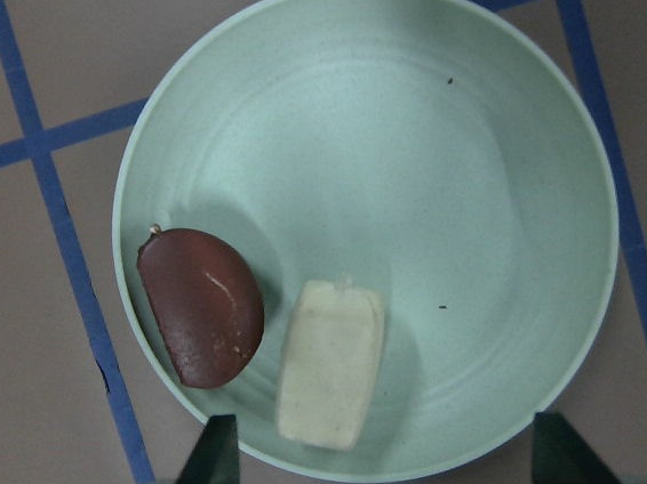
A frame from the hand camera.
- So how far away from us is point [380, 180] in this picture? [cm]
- 22.9 cm
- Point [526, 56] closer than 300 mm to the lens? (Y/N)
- Y
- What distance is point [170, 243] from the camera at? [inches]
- 8.0 in
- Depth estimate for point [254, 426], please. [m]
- 0.229 m
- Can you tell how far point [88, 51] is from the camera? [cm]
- 23.9 cm
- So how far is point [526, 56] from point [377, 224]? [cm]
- 8.9 cm
